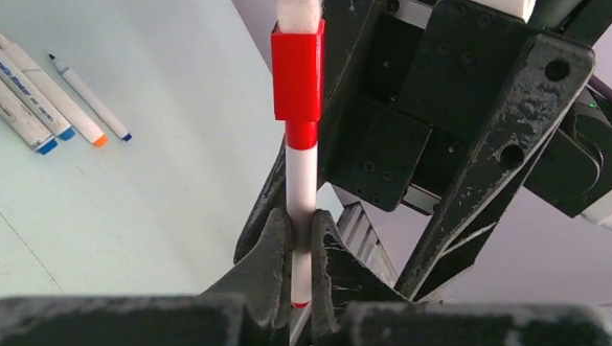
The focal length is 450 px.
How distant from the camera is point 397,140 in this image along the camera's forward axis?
0.20 meters

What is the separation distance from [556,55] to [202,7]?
1.599 feet

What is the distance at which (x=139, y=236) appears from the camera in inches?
14.40

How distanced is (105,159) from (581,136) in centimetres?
33.4

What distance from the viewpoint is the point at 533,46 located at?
0.504 feet

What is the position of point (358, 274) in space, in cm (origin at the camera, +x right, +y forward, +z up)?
(1.1, 9.2, -2.1)

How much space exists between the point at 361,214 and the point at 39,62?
52.0 cm

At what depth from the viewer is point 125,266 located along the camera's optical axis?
13.57 inches

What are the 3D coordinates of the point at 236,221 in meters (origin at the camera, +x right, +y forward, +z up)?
(-0.072, 0.474, -0.050)

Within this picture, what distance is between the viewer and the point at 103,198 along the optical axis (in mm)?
349

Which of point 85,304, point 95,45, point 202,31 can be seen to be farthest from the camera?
point 202,31

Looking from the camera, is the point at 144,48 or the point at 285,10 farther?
the point at 144,48

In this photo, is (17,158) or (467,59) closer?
(467,59)

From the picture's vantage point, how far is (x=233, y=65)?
57.1 cm

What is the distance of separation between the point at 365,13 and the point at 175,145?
1.003 feet

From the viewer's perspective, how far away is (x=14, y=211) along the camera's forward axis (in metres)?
0.29

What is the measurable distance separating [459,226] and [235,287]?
0.10m

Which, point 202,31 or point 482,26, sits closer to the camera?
point 482,26

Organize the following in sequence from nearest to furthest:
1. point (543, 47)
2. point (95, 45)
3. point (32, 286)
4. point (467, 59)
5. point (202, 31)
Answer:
point (543, 47), point (467, 59), point (32, 286), point (95, 45), point (202, 31)

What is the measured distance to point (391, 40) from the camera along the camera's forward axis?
184 mm

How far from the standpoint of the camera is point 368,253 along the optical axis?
2.311ft

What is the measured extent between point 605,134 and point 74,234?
0.34m

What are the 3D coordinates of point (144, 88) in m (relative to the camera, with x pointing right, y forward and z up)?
(-0.153, 0.426, 0.080)
